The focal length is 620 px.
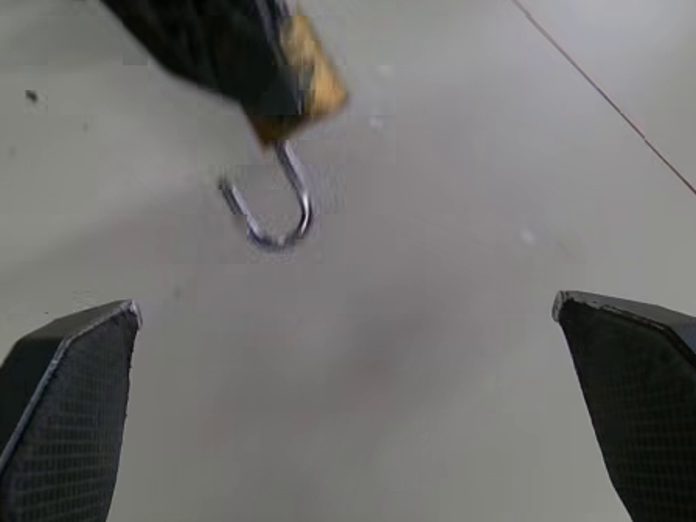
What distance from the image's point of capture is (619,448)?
0.088 meters

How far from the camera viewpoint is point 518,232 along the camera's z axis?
21.9cm

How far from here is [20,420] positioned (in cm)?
6.0

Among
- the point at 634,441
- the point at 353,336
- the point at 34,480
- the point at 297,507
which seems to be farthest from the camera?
the point at 353,336

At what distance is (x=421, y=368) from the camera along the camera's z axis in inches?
6.91

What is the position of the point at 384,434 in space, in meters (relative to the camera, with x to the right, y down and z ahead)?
(0.010, 0.046, 0.162)

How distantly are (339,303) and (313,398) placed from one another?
3.0cm

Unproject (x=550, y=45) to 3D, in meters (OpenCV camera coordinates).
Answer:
(0.087, -0.093, 0.277)

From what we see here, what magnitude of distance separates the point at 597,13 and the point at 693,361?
0.878 ft

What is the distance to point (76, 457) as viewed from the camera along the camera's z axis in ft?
0.229

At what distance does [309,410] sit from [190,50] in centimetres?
9.2

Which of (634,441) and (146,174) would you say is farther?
(146,174)

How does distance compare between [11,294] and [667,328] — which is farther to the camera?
[11,294]

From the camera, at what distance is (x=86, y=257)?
6.57 inches

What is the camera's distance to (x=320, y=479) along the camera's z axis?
14.8 cm

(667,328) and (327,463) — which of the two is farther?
(327,463)

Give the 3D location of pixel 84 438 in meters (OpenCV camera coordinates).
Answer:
(-0.033, 0.022, 0.073)

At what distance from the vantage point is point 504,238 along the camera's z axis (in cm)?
21.5

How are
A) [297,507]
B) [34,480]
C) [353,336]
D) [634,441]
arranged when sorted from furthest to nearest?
[353,336]
[297,507]
[634,441]
[34,480]

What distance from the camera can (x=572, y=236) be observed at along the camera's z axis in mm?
227

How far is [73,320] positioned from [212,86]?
0.235ft

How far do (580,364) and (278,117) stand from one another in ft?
0.263

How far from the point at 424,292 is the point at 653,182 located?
0.401 ft
